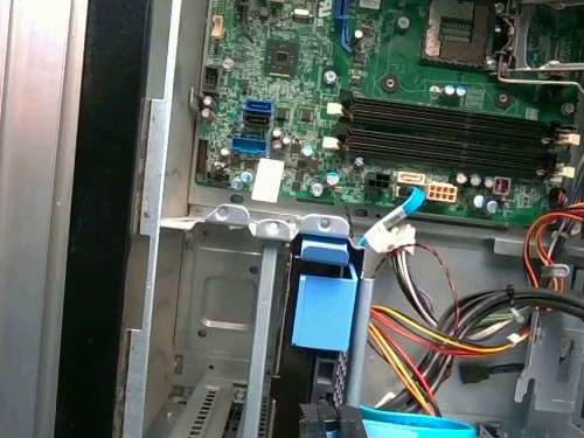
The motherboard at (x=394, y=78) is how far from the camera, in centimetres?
It's about 30.7 cm away.
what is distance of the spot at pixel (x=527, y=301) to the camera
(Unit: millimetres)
It's about 267 mm away.
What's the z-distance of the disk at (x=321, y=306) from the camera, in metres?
Its depth is about 0.166 m.
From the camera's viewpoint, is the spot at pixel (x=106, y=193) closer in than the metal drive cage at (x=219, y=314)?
yes
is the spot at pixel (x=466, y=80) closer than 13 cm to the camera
no
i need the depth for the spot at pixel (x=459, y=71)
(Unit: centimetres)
Close to 30.9 cm.
